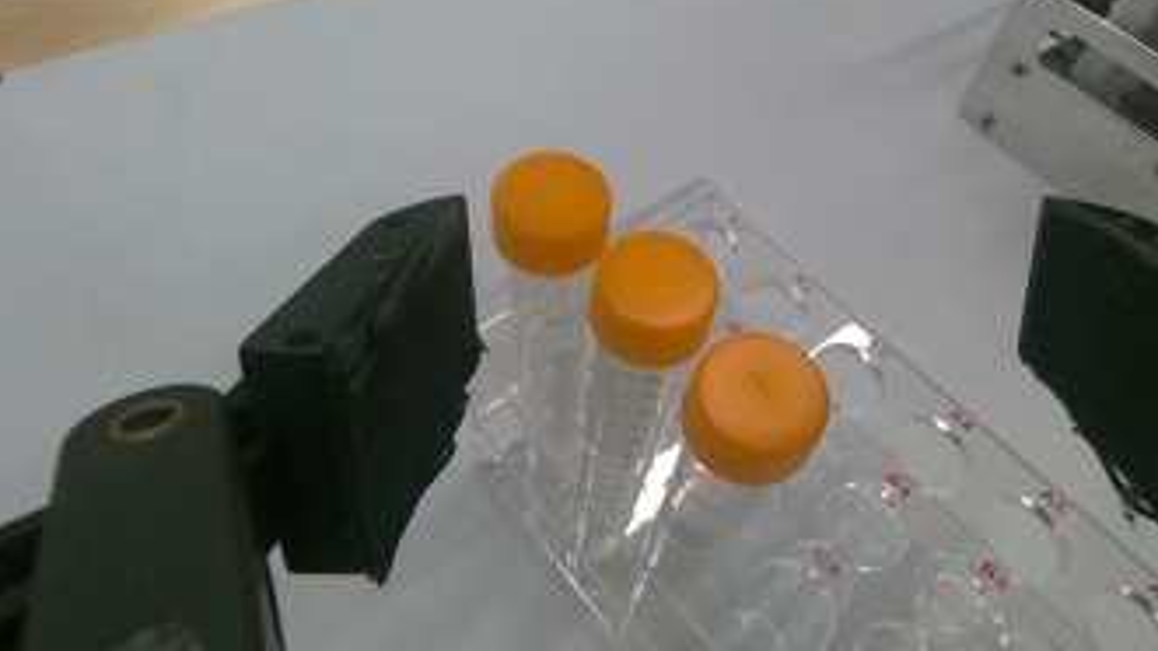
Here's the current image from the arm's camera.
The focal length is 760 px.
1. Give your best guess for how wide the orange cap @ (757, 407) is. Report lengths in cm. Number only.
2.0
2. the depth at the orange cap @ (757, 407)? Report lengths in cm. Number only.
11.0
